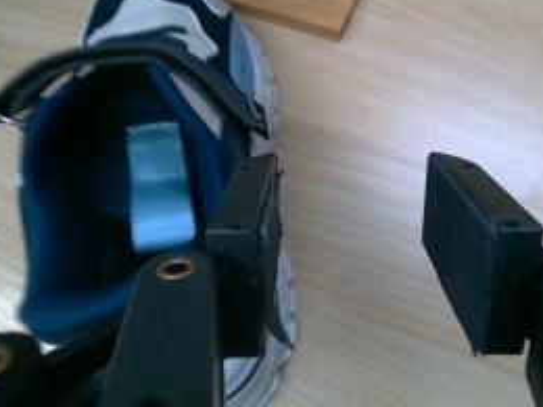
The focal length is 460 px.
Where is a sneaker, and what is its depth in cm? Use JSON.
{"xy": [140, 130], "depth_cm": 18.0}
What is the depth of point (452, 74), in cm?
24.4
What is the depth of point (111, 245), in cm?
15.8
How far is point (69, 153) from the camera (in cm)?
15.9
